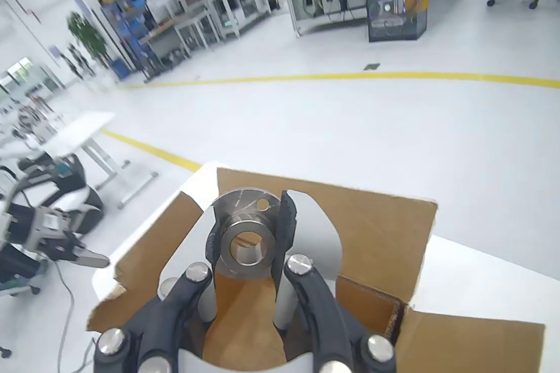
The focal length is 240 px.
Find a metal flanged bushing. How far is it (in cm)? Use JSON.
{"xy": [247, 213], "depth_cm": 12.5}
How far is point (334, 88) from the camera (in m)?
2.054
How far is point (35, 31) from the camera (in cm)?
459.9
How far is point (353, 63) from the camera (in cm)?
221.8
